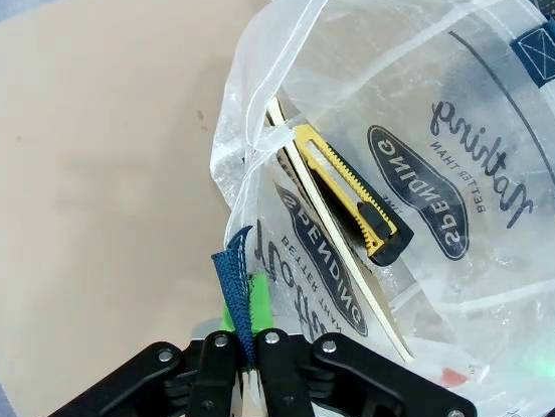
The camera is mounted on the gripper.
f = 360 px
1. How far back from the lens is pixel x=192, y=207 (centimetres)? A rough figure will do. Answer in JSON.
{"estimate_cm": 34}
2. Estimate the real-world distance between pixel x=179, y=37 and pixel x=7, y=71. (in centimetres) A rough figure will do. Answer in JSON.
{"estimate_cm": 19}
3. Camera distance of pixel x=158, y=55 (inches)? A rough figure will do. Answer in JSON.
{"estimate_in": 13}
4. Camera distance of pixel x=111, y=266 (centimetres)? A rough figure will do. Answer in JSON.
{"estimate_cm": 33}
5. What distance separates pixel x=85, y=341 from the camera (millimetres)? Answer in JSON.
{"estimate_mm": 328}
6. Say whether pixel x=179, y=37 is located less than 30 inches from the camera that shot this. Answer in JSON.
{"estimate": true}
